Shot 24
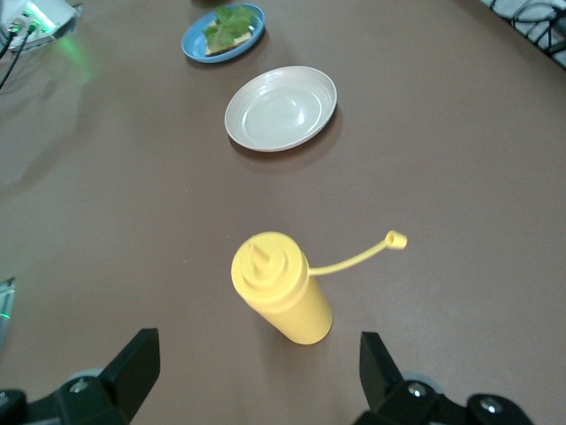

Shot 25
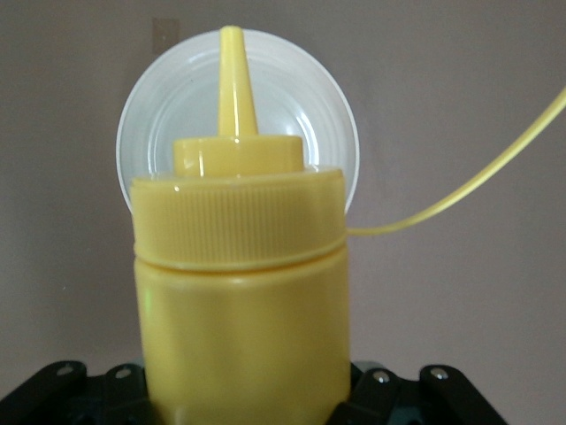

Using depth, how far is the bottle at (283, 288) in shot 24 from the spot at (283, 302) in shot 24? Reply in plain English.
The Euclidean distance from the bottle at (283, 288) in shot 24 to the spot at (283, 302) in shot 24 measures 1.4cm.
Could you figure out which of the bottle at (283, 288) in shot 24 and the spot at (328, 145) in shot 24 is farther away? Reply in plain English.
Of the bottle at (283, 288) in shot 24 and the spot at (328, 145) in shot 24, the more distant from the viewpoint is the spot at (328, 145) in shot 24.
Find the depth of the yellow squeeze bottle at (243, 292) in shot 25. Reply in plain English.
The estimated depth of the yellow squeeze bottle at (243, 292) in shot 25 from the camera is 7.2cm.
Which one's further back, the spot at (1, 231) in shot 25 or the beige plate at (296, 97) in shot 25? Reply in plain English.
Given the spot at (1, 231) in shot 25 and the beige plate at (296, 97) in shot 25, the farther one from the lens is the spot at (1, 231) in shot 25.
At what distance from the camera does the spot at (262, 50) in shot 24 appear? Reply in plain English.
The range from the camera to the spot at (262, 50) in shot 24 is 72.6cm.
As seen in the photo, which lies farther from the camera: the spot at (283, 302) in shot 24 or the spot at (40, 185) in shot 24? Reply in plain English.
Comparing the spot at (283, 302) in shot 24 with the spot at (40, 185) in shot 24, the object at greater depth is the spot at (40, 185) in shot 24.
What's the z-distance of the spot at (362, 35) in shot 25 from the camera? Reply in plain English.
The estimated depth of the spot at (362, 35) in shot 25 from the camera is 28.1cm.
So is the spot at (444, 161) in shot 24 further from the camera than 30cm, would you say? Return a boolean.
True
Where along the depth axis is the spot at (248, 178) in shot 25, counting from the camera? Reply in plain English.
The spot at (248, 178) in shot 25 lies at roughly 7.0cm from the camera.
